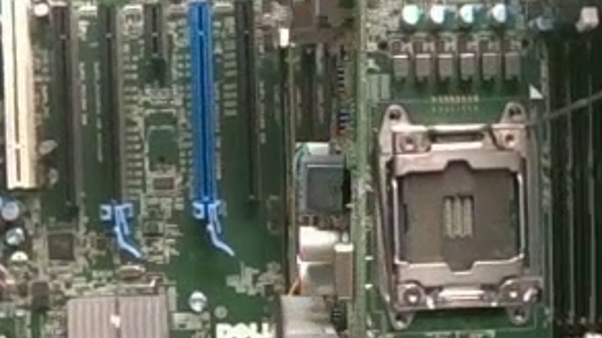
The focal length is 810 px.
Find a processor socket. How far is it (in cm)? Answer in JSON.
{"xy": [458, 238], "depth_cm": 37.5}
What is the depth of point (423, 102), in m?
0.38
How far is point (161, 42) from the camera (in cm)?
36.4
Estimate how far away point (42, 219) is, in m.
0.37
